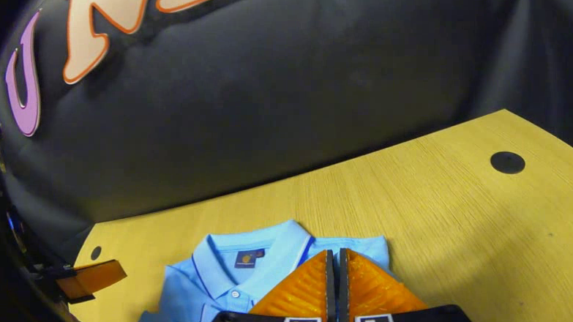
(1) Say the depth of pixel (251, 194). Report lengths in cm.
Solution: 36.9
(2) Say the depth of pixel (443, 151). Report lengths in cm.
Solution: 28.8
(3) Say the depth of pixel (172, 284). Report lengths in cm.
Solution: 24.8
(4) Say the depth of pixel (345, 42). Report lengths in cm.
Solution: 26.0
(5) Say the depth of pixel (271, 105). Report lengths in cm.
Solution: 30.4
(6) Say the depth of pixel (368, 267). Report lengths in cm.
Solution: 11.0
